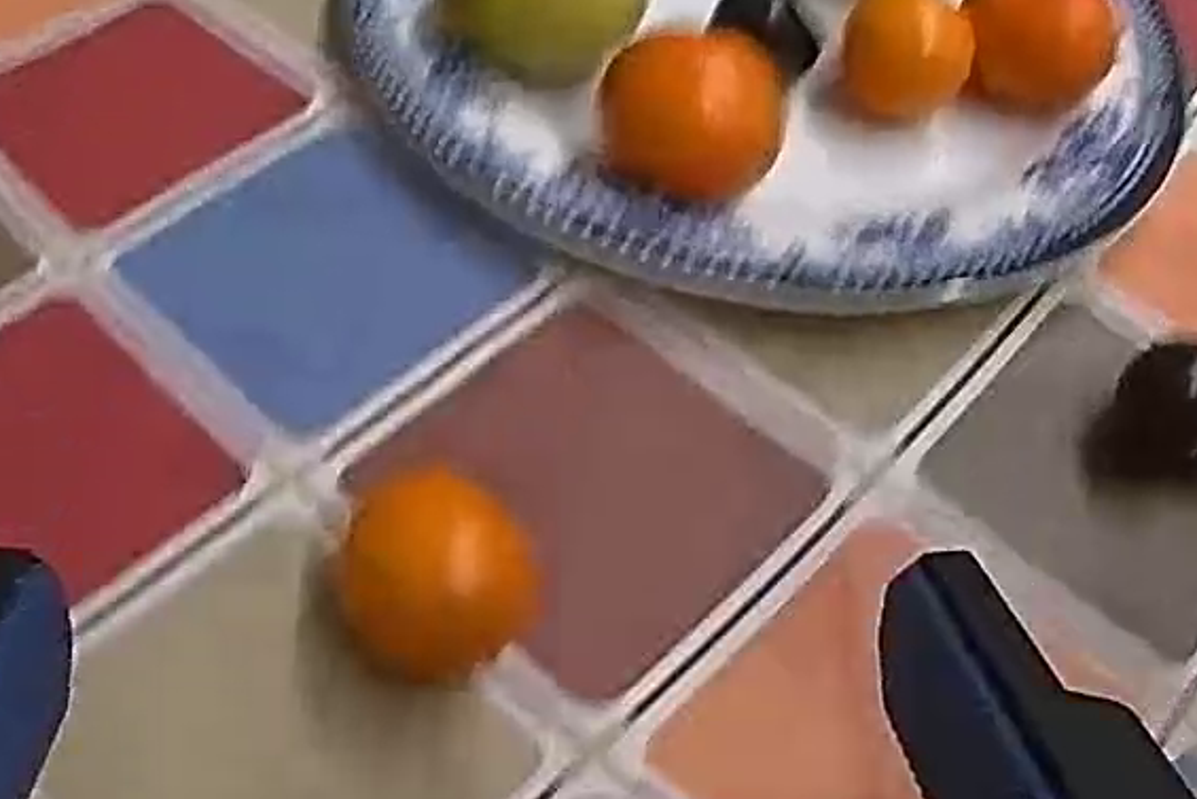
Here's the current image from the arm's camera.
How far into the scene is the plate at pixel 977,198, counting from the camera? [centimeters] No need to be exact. 28
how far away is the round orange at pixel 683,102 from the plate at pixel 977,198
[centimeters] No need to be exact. 7
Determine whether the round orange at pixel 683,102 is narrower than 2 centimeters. No.
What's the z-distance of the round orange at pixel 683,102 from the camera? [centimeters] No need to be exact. 26
